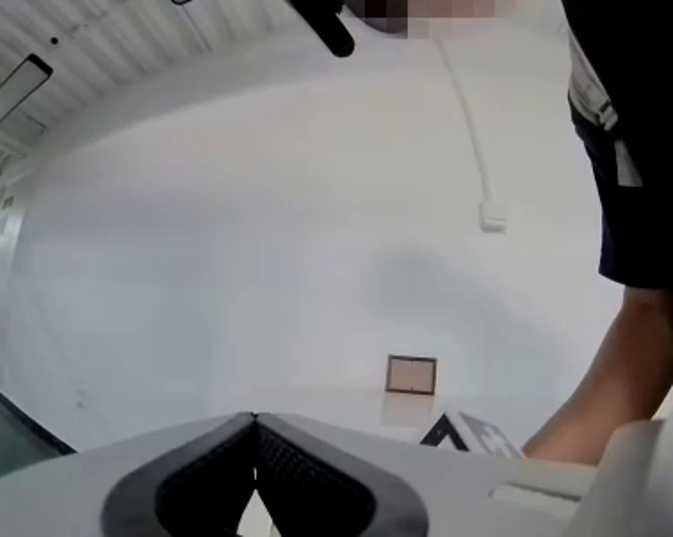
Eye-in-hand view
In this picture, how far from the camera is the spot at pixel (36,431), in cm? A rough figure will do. It's about 82cm away.
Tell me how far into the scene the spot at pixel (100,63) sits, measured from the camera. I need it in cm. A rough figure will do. It's 121cm away.
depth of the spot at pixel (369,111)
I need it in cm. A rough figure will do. The depth is 113cm.
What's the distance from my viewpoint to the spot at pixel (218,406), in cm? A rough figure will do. Approximately 85cm.
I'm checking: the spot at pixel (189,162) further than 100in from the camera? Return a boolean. false
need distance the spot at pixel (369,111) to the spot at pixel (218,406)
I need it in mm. They're about 1364mm apart.
